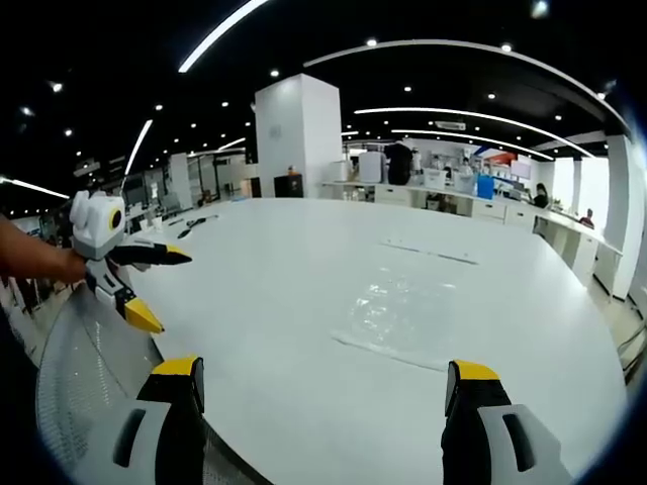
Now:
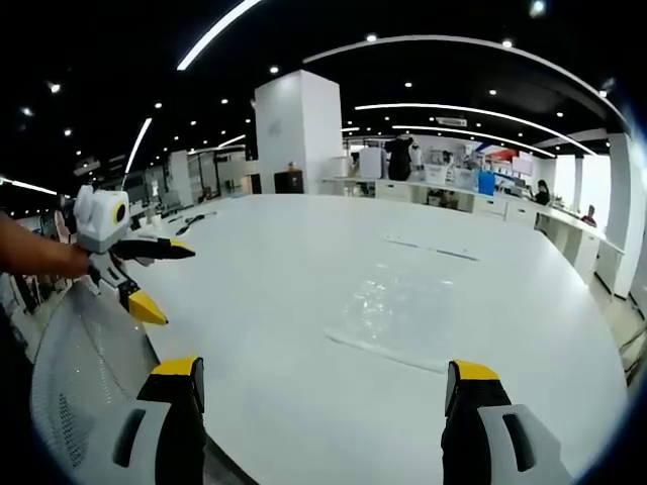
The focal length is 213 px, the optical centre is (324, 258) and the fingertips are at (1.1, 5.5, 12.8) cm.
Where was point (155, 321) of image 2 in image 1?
[151, 329]
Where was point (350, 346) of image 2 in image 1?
[357, 347]
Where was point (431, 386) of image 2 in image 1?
[433, 387]
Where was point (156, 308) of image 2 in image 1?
[152, 316]
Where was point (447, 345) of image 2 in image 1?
[449, 347]
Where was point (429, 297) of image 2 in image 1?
[430, 300]
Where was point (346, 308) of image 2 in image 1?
[352, 311]
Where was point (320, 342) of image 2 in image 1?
[322, 343]
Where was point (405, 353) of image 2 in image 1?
[413, 354]
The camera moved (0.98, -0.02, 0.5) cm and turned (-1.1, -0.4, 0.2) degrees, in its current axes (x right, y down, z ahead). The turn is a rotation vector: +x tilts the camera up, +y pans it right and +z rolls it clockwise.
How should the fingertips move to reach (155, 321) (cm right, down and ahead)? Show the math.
Match in image 1: (151, 329)
Lens distortion: too large to triangulate
Estimated depth: about 15.6 cm
Right of the camera: about -16.9 cm
Down from the camera: about 6.3 cm
Offset = (right, down, depth) - fingertips = (-16.9, 6.3, 15.6) - (1.1, 5.5, 12.8) = (-18.0, 0.8, 2.8) cm
Between the fingers? no
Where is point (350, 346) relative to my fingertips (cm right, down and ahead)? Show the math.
Match in image 1: (357, 347)
Lens distortion: small
With the camera's turn undone = (357, 347) rotated by (1.1, 0.4, -0.2) degrees = (359, 342)
Shift in x = 359 - 350 = 9 px, too small to triangulate
Estimated depth: about 25.7 cm
Right of the camera: about 3.3 cm
Down from the camera: about 11.3 cm
Offset = (right, down, depth) - fingertips = (3.3, 11.3, 25.7) - (1.1, 5.5, 12.8) = (2.2, 5.8, 12.9) cm
Between the fingers? no
